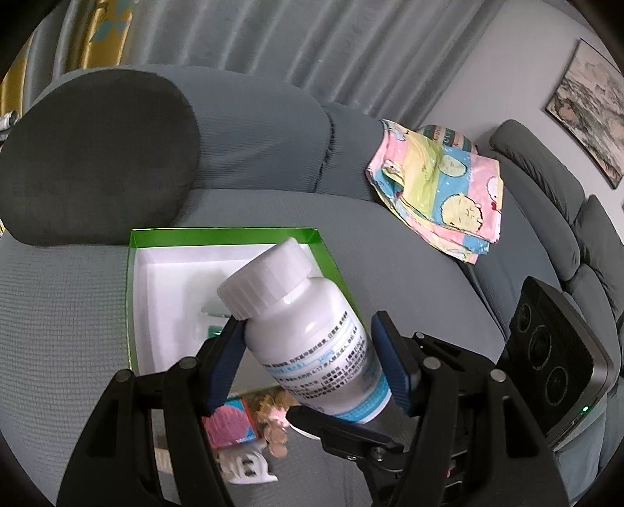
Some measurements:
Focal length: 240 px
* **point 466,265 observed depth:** 0.727 meters
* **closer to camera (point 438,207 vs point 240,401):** Point 240,401
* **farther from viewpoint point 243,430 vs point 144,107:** Point 144,107
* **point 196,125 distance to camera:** 0.281 meters
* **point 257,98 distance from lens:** 0.424 meters
